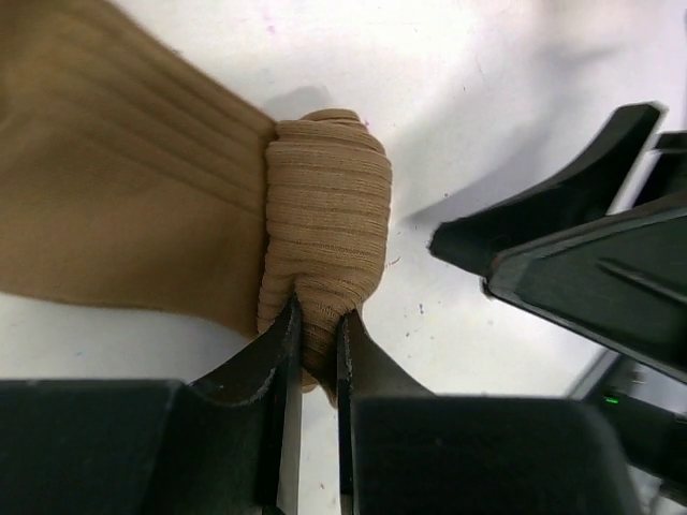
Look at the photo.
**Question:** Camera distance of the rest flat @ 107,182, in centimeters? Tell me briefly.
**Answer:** The depth of the rest flat @ 107,182 is 12.5 cm.

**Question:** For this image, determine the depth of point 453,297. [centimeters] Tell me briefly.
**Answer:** The camera sees point 453,297 at a depth of 25.1 cm.

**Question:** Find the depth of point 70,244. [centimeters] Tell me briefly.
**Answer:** The depth of point 70,244 is 12.3 cm.

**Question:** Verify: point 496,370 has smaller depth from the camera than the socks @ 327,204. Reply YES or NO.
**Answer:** NO.

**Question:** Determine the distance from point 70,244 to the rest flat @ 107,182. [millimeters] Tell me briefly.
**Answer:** The segment joining point 70,244 and the rest flat @ 107,182 has a length of 21 mm.

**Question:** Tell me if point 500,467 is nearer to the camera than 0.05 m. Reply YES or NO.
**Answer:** YES.

